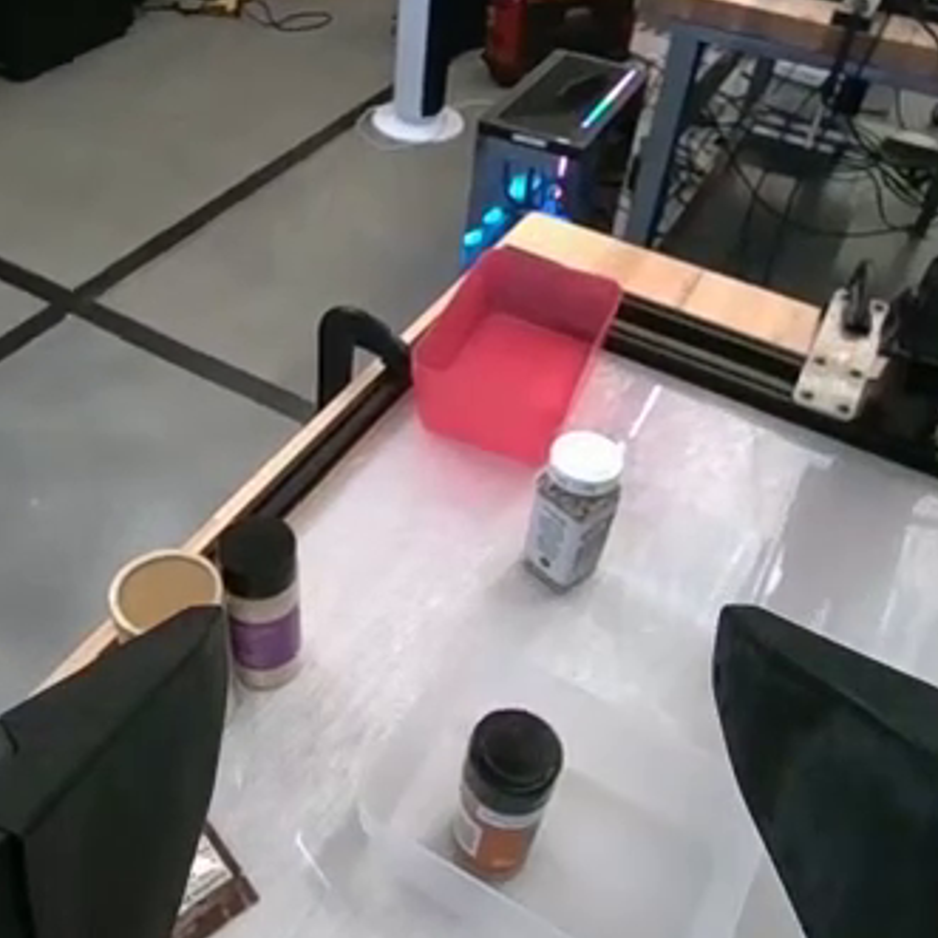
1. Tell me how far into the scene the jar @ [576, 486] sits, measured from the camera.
22.4in
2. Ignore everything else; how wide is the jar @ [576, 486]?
2.0in
